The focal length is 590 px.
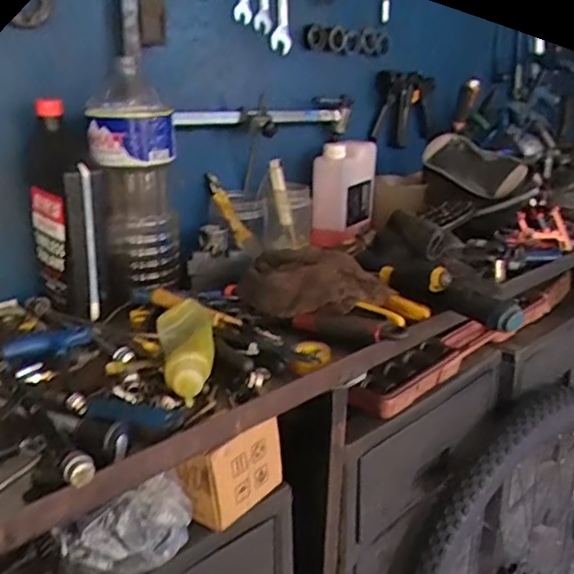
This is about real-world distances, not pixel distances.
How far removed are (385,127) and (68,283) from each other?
2.326 ft

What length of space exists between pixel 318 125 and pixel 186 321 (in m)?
0.51

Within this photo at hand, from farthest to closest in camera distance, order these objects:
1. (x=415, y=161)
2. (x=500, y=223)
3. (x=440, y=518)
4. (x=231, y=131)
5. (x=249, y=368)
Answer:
(x=415, y=161)
(x=500, y=223)
(x=231, y=131)
(x=440, y=518)
(x=249, y=368)

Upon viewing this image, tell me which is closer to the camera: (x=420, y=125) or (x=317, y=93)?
(x=317, y=93)

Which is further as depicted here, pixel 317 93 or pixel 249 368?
pixel 317 93

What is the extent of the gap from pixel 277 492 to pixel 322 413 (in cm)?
10.4

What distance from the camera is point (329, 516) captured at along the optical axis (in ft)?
2.26

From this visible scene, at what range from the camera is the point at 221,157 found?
3.005 ft

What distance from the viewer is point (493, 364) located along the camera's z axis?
0.89 m

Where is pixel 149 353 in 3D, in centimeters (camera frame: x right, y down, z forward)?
(-14.1, 6.8, 60.1)

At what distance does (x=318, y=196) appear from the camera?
1012mm

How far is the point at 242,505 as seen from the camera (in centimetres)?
54.9

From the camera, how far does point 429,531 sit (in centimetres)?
79.2

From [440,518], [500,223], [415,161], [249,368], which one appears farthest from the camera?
[415,161]

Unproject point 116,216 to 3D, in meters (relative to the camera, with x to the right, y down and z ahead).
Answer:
(-0.210, -0.087, 0.723)

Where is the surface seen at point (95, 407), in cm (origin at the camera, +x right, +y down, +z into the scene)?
(-16.6, 10.4, 51.1)

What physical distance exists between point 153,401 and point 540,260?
0.69 m

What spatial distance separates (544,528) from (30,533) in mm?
1108

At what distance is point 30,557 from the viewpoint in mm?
453

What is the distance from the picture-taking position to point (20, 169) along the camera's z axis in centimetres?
71.8

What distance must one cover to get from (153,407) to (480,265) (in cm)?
50.3

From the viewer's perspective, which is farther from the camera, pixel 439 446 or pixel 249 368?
pixel 439 446

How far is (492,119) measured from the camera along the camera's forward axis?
1201 mm
